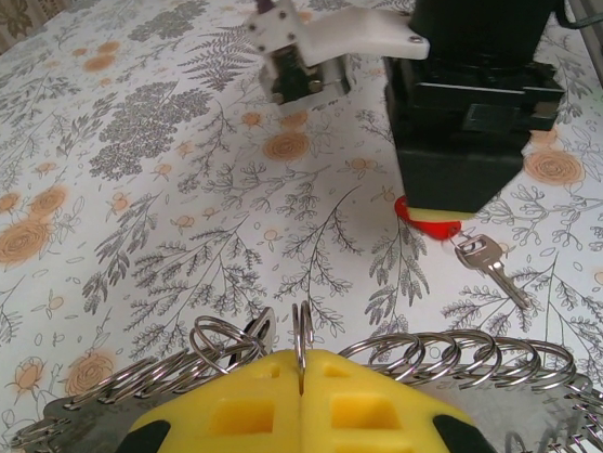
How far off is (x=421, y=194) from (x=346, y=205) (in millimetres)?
100

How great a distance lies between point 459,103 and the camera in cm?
16.4

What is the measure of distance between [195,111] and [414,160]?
0.278 metres

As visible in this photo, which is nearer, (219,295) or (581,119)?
(219,295)

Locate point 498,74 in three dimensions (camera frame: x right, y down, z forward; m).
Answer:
(0.080, -0.062, 0.170)

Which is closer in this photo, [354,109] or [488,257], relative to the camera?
[488,257]

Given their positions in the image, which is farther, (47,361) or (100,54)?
(100,54)

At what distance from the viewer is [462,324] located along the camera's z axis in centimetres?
23.6

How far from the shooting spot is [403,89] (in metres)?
0.186

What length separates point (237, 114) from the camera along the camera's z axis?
0.396 m

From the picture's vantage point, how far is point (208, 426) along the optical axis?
66 millimetres

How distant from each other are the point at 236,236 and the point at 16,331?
0.152 metres

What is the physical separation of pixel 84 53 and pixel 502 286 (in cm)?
54.7

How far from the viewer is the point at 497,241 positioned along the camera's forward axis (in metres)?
0.270

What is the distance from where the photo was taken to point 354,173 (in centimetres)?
32.5

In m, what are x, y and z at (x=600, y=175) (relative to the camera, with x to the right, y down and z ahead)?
(0.210, -0.036, 0.298)

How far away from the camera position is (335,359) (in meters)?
0.084

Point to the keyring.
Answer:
(435,227)
